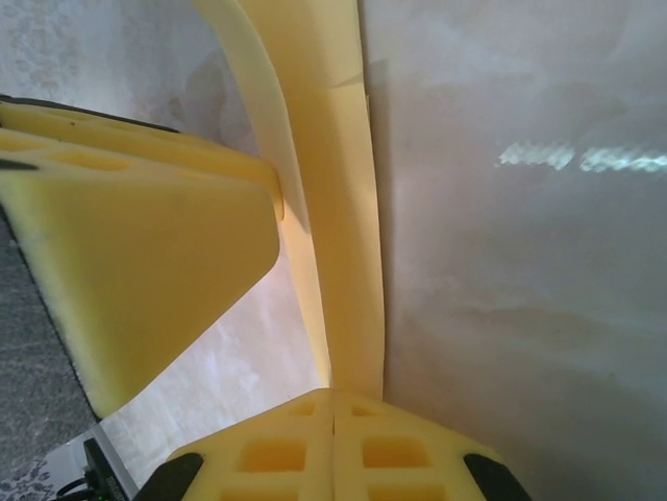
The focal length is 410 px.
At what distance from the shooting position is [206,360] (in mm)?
164

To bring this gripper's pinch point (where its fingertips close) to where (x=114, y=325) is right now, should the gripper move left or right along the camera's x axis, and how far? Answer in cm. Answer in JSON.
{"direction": "left", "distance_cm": 2.8}

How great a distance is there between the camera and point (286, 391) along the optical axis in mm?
125

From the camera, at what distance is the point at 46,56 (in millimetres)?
252

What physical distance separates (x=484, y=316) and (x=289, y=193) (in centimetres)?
4.9

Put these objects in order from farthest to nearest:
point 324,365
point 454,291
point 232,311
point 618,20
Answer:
point 232,311 > point 324,365 > point 454,291 > point 618,20

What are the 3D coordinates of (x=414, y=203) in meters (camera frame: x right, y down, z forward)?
(0.015, -0.010, 0.078)

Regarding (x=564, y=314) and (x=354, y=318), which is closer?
(x=564, y=314)

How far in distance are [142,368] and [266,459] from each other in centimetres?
2.9

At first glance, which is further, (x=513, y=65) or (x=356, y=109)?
(x=356, y=109)

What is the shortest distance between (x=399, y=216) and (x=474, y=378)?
3.4 centimetres

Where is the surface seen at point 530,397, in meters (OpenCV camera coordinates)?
(0.033, 0.024, 0.068)

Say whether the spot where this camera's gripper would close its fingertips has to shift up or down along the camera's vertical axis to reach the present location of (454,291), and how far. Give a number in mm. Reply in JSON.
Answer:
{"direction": "up", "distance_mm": 29}

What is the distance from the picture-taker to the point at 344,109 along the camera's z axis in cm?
8.1

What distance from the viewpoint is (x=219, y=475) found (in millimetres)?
58

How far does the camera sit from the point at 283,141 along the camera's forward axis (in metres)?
0.09

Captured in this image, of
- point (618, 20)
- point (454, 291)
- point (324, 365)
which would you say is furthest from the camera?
point (324, 365)

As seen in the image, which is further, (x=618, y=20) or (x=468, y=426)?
(x=468, y=426)

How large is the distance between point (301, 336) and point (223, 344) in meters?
0.05

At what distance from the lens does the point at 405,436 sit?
70 millimetres

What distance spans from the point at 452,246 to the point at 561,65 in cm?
3.2

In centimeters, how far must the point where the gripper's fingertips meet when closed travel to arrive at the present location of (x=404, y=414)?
2.2

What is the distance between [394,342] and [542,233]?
1.54 inches

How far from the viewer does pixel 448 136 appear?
0.07 m

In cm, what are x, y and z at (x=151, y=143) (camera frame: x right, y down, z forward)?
(-3.6, -2.2, 8.1)

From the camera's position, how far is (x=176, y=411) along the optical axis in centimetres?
20.7

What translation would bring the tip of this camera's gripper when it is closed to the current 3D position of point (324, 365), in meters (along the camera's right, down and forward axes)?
(-0.003, -0.009, 0.004)
